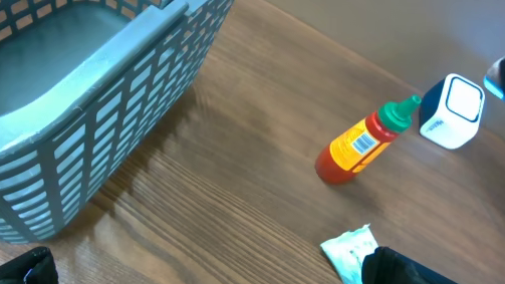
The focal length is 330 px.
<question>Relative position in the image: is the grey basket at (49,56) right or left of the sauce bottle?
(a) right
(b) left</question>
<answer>(b) left</answer>
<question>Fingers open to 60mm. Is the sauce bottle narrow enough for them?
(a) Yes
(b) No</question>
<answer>(a) Yes</answer>
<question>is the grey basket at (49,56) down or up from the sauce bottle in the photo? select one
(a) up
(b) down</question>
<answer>(a) up</answer>
